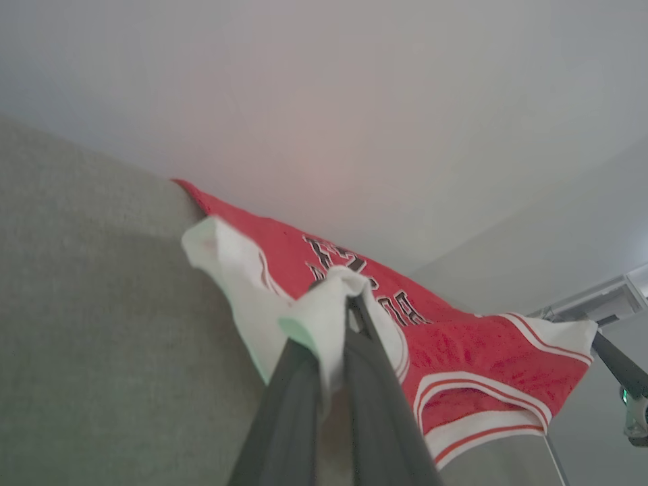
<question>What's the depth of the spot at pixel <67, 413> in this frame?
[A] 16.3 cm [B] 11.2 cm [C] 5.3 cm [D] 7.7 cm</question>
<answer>A</answer>
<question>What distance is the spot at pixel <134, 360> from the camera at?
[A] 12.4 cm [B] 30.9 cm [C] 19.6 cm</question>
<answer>C</answer>
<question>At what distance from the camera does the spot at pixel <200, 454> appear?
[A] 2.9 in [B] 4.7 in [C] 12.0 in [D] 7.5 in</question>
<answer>D</answer>
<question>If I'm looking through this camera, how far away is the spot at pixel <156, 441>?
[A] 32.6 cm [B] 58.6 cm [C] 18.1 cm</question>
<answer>C</answer>
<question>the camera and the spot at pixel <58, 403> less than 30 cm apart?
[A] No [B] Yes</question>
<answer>B</answer>
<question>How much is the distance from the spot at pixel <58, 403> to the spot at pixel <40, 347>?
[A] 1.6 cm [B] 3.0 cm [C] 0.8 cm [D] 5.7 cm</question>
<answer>B</answer>
